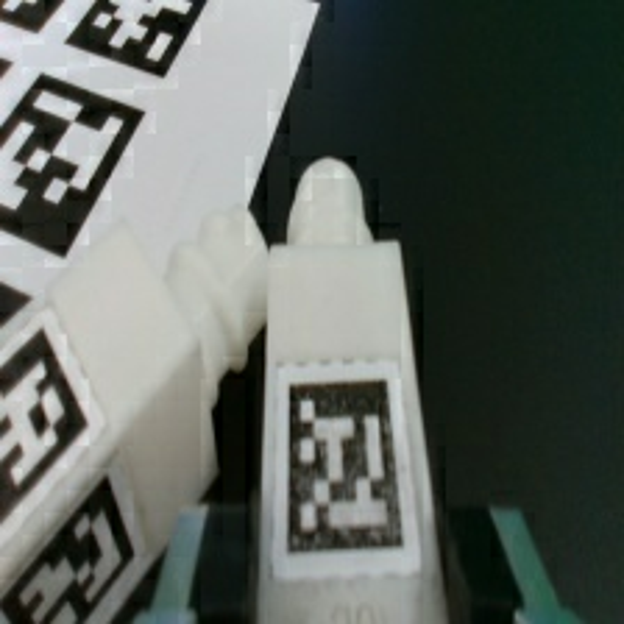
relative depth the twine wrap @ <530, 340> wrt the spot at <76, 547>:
not found
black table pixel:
<516, 224>
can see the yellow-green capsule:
nope
